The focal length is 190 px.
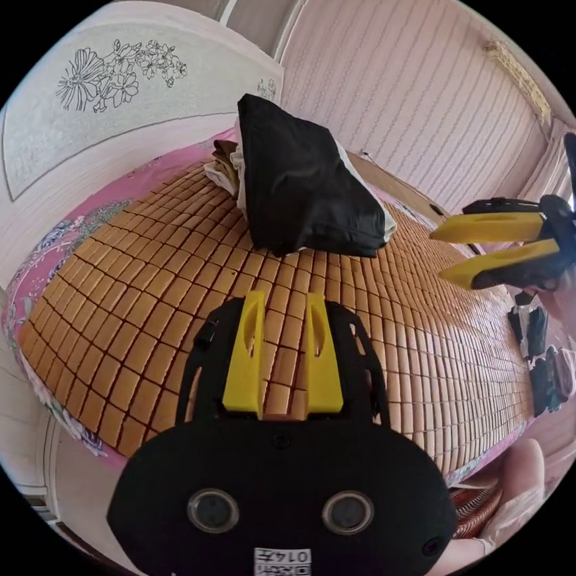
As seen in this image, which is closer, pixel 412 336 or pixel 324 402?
pixel 324 402

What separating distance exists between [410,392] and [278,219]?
0.991 ft

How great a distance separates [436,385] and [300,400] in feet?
0.78

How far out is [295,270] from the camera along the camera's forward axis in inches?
11.17

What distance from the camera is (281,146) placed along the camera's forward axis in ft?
0.81

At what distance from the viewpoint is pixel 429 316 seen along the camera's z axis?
1.054 ft

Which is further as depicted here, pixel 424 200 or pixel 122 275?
pixel 424 200

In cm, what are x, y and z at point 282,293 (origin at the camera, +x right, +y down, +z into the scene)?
(-0.7, 0.7, 25.1)

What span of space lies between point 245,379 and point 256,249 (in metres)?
0.24

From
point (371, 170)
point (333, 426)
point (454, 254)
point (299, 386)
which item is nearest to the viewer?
point (333, 426)

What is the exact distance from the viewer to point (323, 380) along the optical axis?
0.07 meters

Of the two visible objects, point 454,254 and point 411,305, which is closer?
point 411,305

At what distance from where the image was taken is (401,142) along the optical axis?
124.7 cm

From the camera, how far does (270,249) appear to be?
0.28 m

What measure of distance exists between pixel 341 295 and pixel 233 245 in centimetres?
17.9

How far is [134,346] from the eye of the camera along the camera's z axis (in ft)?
0.50

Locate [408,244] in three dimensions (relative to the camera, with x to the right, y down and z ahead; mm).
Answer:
(357, -130, 492)

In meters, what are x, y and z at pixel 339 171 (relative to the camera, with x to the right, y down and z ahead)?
(0.097, -0.220, 0.314)

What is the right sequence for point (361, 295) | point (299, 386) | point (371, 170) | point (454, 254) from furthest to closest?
point (371, 170) → point (454, 254) → point (361, 295) → point (299, 386)

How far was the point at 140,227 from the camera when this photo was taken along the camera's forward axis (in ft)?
0.80

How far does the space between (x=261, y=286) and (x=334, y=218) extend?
136 mm

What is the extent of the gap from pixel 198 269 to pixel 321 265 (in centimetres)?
18.7

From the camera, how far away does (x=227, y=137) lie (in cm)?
67.8
